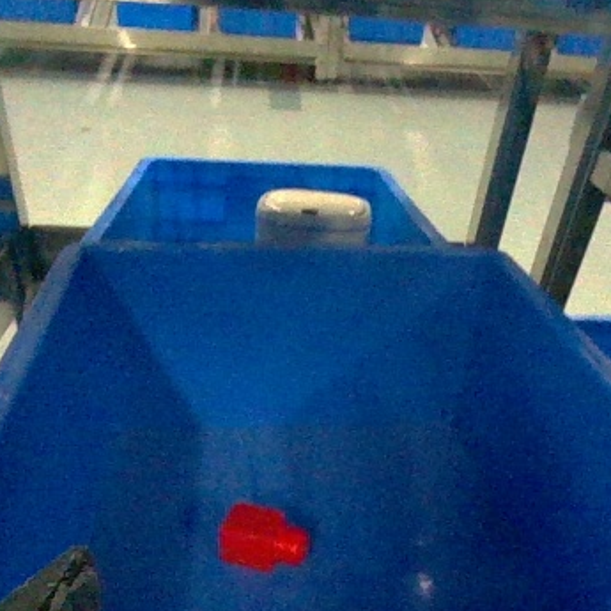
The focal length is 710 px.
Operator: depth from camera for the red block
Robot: Roughly 48.9 cm from the viewpoint.
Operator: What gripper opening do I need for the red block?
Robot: I'd put it at 4.5 cm.
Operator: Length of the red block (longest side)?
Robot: I'd put the red block at 6.4 cm.
